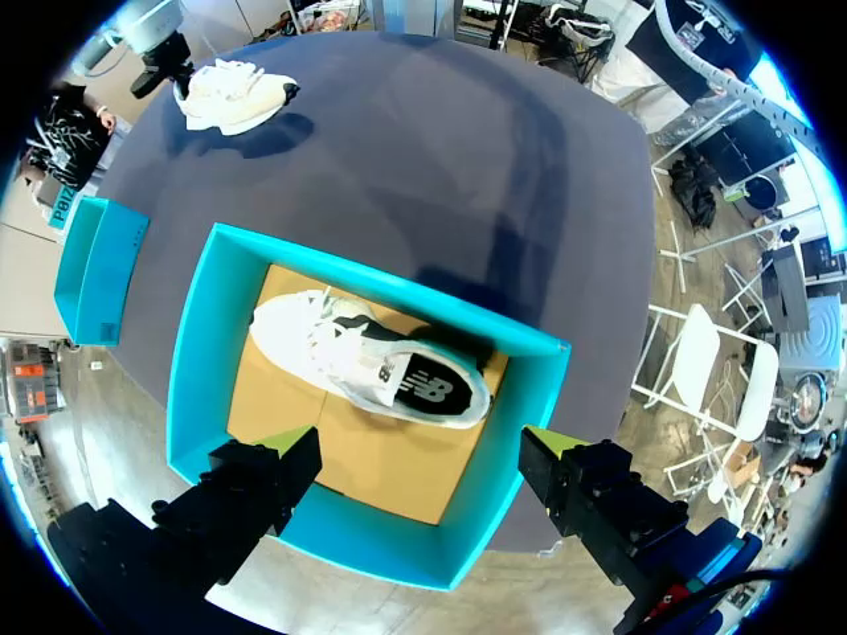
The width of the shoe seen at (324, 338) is 80 mm.
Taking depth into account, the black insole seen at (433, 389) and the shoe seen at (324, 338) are 130 mm apart.
